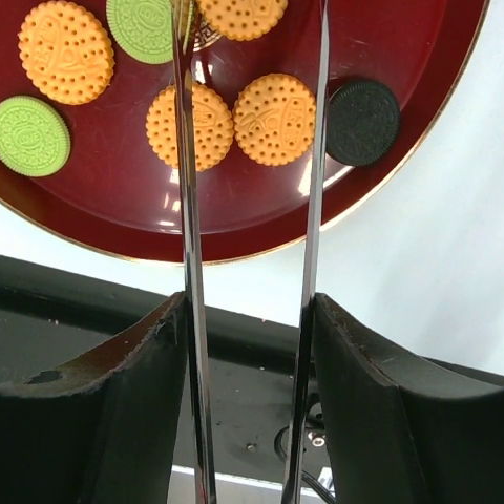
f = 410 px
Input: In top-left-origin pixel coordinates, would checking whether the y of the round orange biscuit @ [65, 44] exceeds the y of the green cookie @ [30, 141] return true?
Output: no
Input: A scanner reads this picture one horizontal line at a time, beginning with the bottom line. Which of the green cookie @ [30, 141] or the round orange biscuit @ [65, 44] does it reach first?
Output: the green cookie
